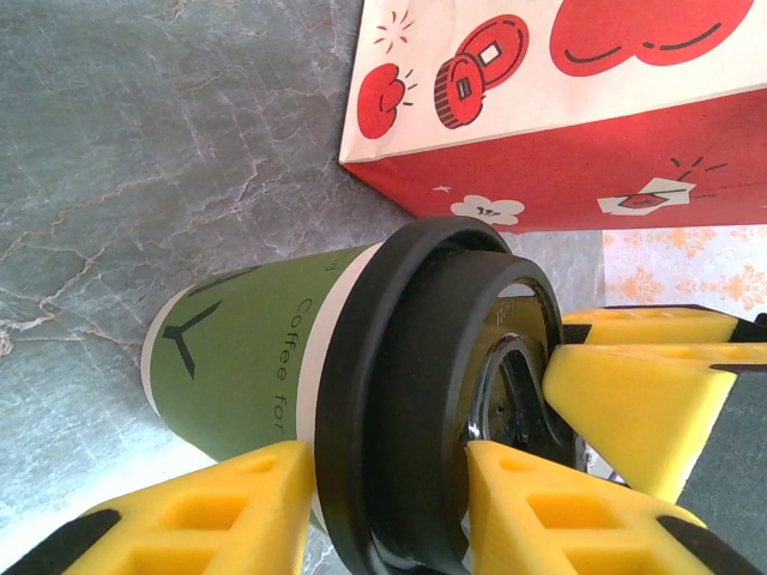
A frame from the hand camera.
### If you read the photo like a line of English text, does the bag at (575, 156) come before or after the middle?
after

### To push the bag at (575, 156) aside, should the gripper travel along the right or left part of the frame?
right

